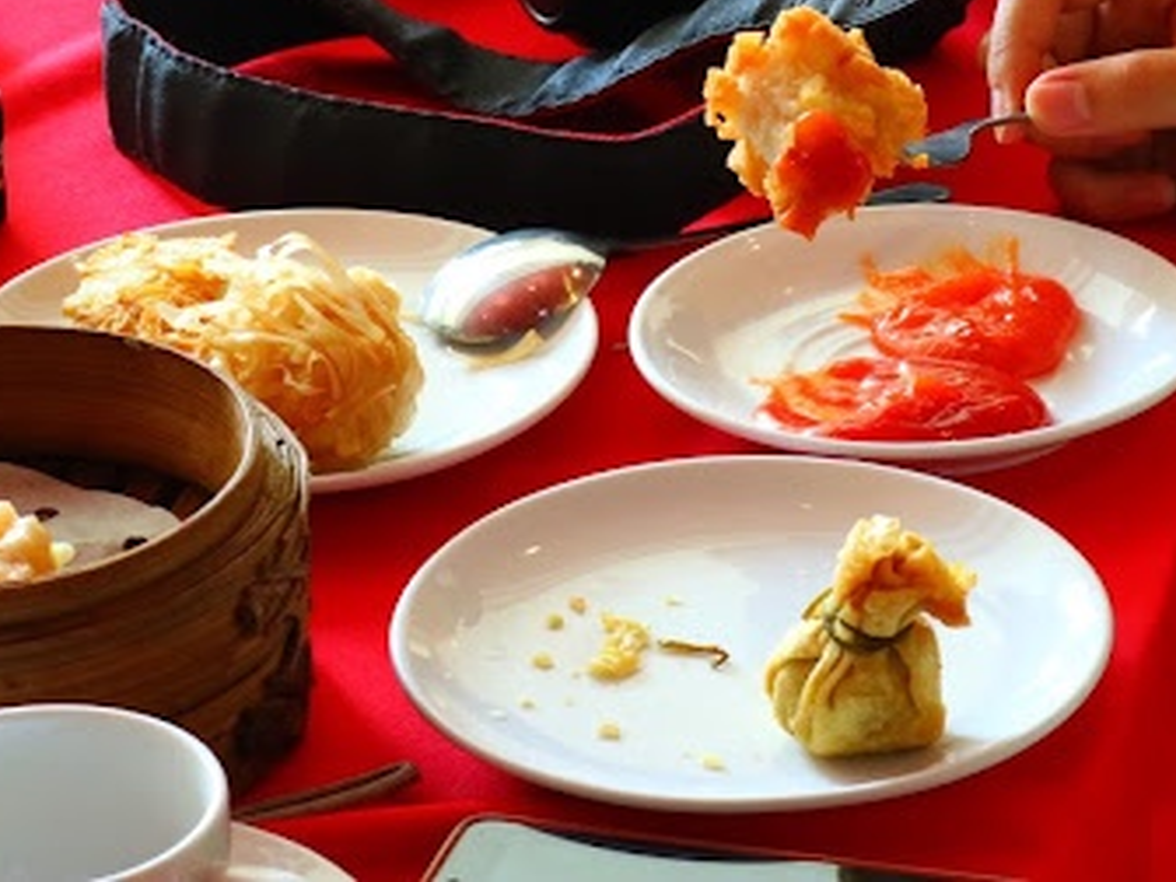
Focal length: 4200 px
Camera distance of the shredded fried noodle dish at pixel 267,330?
Close to 104.9 cm.

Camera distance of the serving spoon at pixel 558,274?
Close to 113.7 cm.

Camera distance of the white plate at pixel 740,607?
Close to 101.3 cm.

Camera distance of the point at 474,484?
Close to 107.3 cm.

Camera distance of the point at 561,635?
Close to 99.8 cm.

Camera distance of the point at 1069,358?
Close to 112.9 cm.

